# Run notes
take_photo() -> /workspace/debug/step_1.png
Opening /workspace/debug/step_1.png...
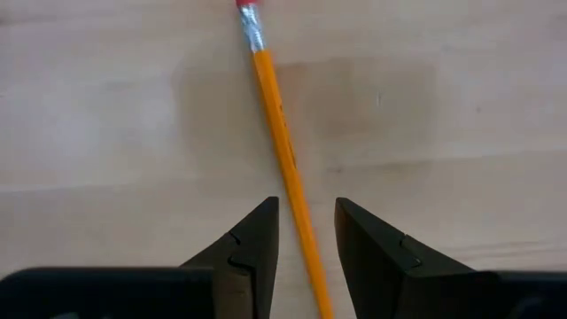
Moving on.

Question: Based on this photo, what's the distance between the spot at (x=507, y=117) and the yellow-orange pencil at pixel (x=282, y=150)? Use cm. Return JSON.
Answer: {"answer_cm": 9.4}

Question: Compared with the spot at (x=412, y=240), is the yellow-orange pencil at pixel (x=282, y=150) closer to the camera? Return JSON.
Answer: {"answer": false}

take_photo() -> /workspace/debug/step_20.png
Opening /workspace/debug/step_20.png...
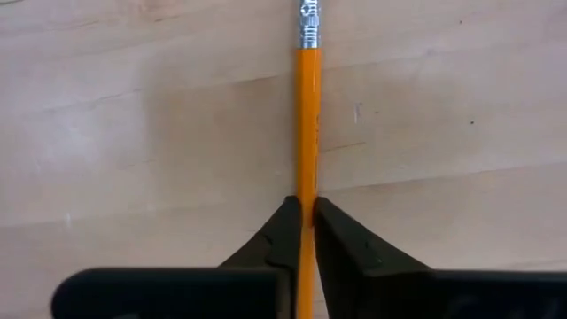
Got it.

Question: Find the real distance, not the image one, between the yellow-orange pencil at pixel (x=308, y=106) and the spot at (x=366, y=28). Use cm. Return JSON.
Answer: {"answer_cm": 2.9}

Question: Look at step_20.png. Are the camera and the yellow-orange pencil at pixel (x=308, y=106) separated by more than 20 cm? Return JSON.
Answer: {"answer": false}

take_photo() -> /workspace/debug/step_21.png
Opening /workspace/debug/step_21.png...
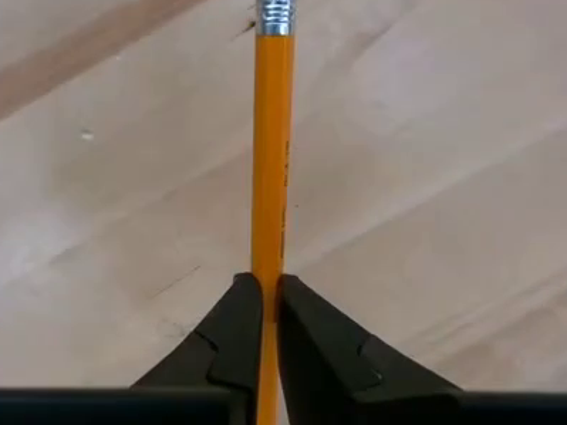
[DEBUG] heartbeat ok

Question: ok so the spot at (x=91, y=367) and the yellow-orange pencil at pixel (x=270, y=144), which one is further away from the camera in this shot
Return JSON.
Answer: {"answer": "spot at (x=91, y=367)"}

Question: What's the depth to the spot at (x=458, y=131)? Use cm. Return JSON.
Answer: {"answer_cm": 15.6}

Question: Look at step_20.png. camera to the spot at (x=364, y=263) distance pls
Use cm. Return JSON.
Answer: {"answer_cm": 6.1}

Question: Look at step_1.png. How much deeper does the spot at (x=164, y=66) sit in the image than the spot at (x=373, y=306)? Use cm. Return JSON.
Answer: {"answer_cm": 3.8}

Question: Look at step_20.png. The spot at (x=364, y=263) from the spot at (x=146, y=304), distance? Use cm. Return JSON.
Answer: {"answer_cm": 4.3}

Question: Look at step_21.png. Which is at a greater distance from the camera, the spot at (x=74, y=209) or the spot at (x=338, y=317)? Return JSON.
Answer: {"answer": "spot at (x=74, y=209)"}

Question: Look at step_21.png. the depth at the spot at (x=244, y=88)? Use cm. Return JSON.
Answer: {"answer_cm": 14.0}

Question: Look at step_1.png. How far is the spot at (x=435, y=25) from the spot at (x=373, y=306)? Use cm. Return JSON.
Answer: {"answer_cm": 9.7}

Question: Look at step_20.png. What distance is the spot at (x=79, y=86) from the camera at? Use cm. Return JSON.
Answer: {"answer_cm": 9.6}

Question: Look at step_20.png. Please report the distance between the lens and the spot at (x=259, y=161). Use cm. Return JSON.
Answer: {"answer_cm": 10.6}

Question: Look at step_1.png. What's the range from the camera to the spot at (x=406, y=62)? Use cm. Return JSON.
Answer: {"answer_cm": 10.9}

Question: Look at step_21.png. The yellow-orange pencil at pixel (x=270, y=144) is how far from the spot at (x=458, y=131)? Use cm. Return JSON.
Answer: {"answer_cm": 9.0}

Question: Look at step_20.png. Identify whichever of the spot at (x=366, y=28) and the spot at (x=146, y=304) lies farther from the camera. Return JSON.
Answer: {"answer": "spot at (x=366, y=28)"}

